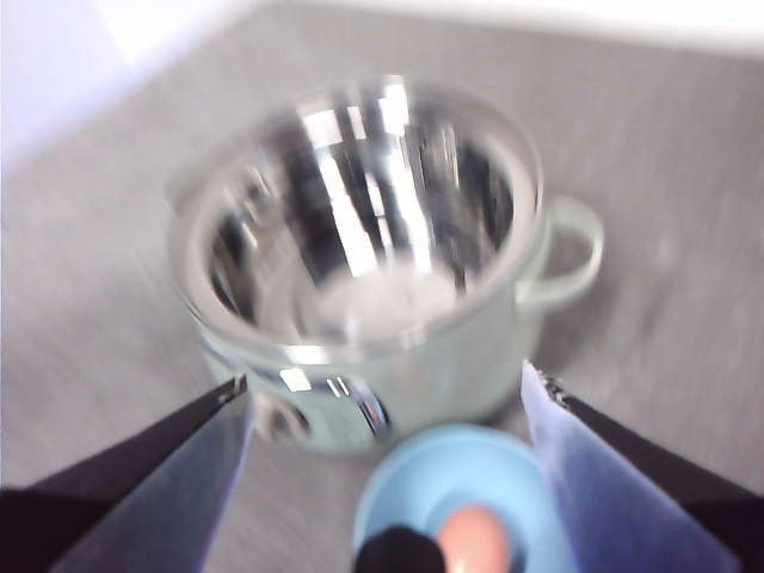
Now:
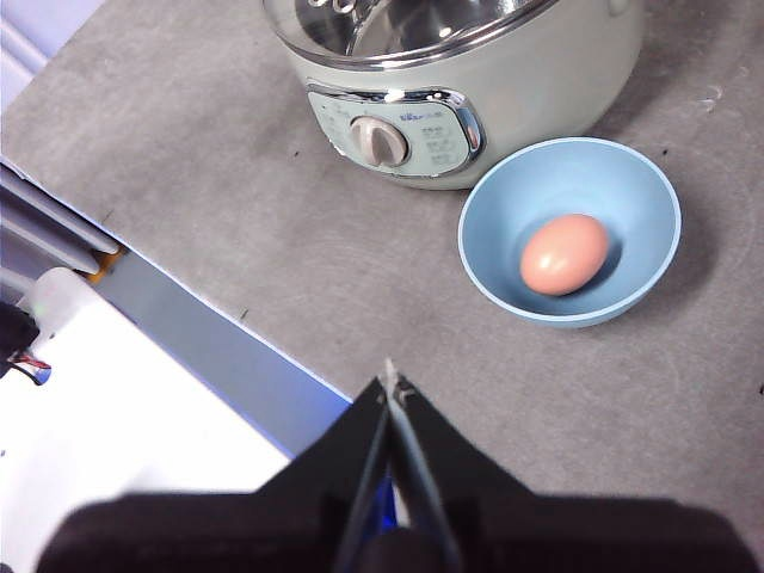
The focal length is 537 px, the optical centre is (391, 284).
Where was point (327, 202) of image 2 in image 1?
hidden
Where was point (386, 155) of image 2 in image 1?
[283, 430]
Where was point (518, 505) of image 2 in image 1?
on the gripper
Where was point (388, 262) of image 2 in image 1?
[273, 533]
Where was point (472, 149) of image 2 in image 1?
[374, 429]
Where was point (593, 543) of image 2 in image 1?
on the gripper
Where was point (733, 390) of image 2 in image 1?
out of view
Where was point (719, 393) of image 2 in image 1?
out of view
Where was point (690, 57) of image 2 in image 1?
[587, 339]
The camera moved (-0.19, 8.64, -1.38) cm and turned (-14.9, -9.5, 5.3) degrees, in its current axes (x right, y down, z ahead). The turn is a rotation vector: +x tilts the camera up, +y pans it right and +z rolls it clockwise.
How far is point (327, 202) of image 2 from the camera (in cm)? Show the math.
In image 1: hidden, so can't triangulate
Depth ≈ 45.6 cm
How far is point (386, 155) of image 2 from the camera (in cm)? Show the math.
In image 1: (283, 430)
Lens distortion: small
Without the rotation = (283, 430) rotated by (14.9, 9.5, -5.3) degrees = (383, 290)
Shift in y = 290 − 155 = 135 px
Pixels from centre = 290 − 284 = 6 px
Depth = (focal length × move down − pixels from centre × move ahead) / shift = (537 × 8.64 − 6 × (-1.38)) / 135 = (4639.68 − (-8.28)) / 135 = 4647.96 / 135 = 34.4 cm
